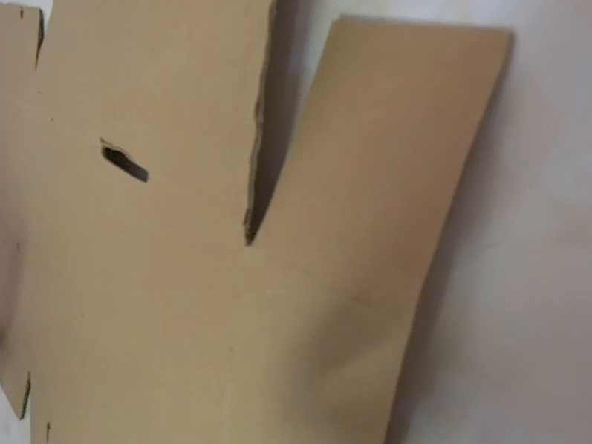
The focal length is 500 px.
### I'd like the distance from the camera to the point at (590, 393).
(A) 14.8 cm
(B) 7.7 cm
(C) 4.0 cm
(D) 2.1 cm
(B)

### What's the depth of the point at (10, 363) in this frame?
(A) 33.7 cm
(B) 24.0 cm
(A)

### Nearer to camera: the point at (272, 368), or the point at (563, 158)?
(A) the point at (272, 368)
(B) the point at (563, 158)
(B)

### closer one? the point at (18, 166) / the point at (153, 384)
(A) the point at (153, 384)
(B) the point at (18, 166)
(A)

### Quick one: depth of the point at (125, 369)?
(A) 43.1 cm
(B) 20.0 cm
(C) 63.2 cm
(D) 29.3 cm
(B)

